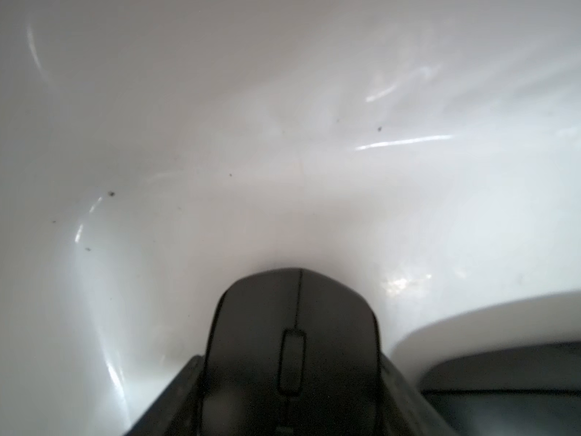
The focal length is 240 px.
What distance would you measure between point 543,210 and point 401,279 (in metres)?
0.046

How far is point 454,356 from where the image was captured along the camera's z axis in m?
0.092

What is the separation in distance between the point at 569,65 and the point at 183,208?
113mm

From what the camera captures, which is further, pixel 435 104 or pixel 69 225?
pixel 69 225

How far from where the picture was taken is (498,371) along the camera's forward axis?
0.287 ft

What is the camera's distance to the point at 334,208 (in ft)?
0.265

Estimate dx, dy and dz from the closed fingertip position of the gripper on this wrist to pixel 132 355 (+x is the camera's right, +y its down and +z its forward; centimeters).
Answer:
(-6.5, 0.2, 0.7)

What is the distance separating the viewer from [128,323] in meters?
0.097

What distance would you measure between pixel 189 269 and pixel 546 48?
0.389 ft

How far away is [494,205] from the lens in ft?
0.251

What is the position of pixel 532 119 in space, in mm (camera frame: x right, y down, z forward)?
(65, -25, 68)

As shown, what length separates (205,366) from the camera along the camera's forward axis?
74mm

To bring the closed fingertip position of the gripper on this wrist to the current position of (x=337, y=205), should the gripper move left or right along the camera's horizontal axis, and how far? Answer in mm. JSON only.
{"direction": "right", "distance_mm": 17}

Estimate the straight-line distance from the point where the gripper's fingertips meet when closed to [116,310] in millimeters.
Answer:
70

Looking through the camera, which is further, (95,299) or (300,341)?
(95,299)

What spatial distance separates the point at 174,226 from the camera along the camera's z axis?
0.085 meters

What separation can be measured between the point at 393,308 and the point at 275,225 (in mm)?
51

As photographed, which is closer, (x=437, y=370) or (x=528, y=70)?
(x=528, y=70)

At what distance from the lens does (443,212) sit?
0.078m

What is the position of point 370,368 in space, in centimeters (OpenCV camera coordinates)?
(2.4, 4.3, 7.4)

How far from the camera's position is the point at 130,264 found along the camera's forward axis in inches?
3.54

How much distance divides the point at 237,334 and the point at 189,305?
2.8 centimetres

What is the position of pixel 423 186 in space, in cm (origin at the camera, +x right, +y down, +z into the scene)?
(4.1, -0.9, 7.6)

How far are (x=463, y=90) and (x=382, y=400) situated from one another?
87 millimetres
